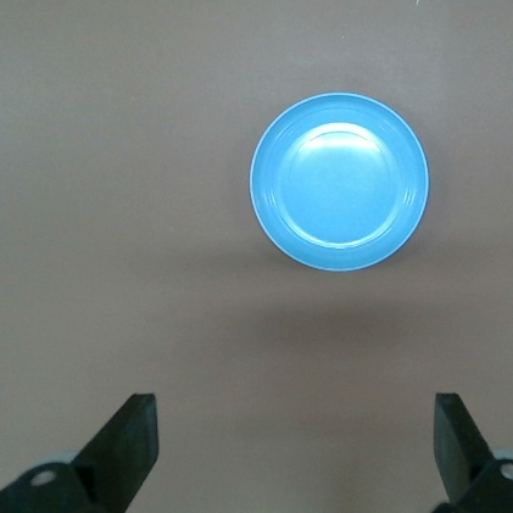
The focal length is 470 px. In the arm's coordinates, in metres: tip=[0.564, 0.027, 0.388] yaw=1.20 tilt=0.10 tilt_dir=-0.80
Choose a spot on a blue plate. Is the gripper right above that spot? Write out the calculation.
Blue plate: at (340, 172)
Spot straight below the gripper: (331, 220)
Gap right in the picture: about 0.011 m
Gap up in the picture: about 0.056 m
Picture right, in the arm's axes = (cos(yaw), sin(yaw)) = (cos(1.20), sin(1.20)) = (0.362, 0.932)
Picture up, in the arm's axes = (-sin(yaw), cos(yaw)) = (-0.932, 0.362)
Move = gap right * picture right + gap up * picture up = 0.011 * (0.362, 0.932) + 0.056 * (-0.932, 0.362) = (-0.048, 0.031) m
New position = tip + move = (0.564, 0.027) + (-0.048, 0.031) = (0.516, 0.058) m
Distance to move = sqrt((-0.048)^2 + 0.031^2) = 0.057 m
Lined up (within 0.02 m)? 0.057 >= 0.02, so no
